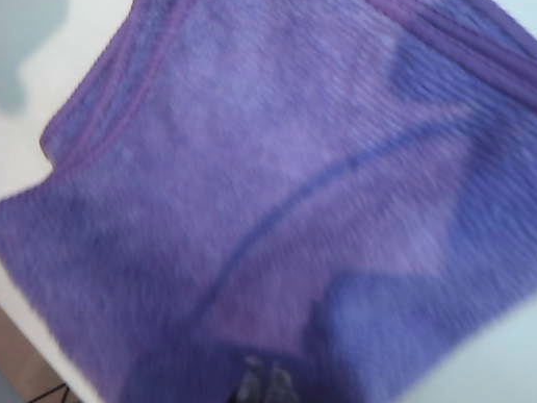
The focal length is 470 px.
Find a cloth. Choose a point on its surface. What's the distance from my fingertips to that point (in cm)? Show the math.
Where the fingertips would meet: pixel (268, 369), depth ≈ 9.6 cm
Cloth: pixel (317, 176), depth ≈ 14.5 cm
Ahead = object depth − fingertip depth = 14.5 − 9.6 = 4.9 cm
Right of the fingertips ≈ 1.0 cm
Down from the fingertips ≈ -4.0 cm
Distance = √(ahead² + right² + down²) = √(4.9² + 1.0² + (-4.0)²) = 6.4 cm
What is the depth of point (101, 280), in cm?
16.3
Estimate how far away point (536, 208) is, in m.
0.126
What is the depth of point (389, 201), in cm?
13.7
